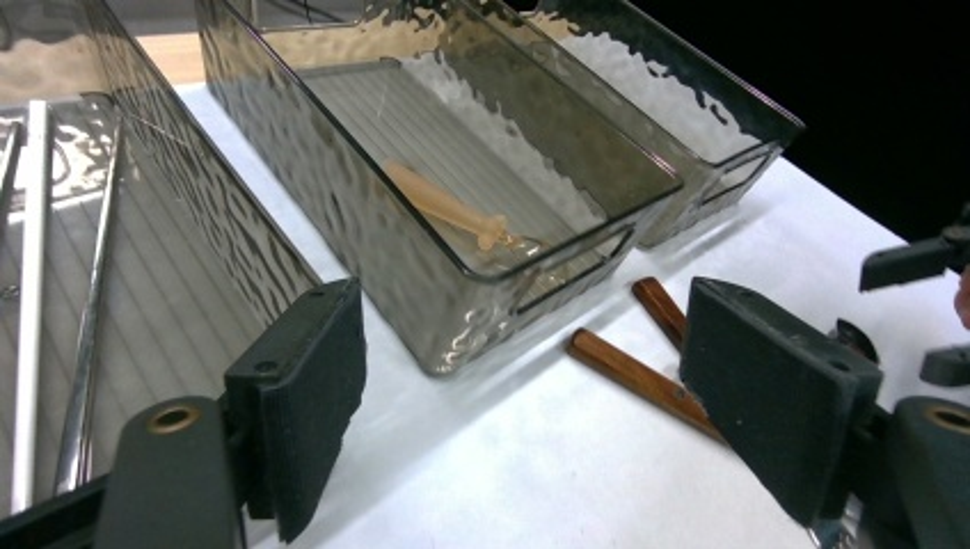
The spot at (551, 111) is 5.8 cm above the table.
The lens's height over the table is 20.6 cm.
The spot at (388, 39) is 2.0 cm above the table.
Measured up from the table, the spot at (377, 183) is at 7.1 cm.
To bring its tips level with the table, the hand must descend 12.3 cm.
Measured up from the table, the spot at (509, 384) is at 0.0 cm.
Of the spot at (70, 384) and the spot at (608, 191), the spot at (608, 191) is higher.
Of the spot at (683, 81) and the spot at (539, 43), the spot at (539, 43) is higher.
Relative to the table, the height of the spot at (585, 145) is 5.6 cm.
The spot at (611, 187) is 4.7 cm above the table.
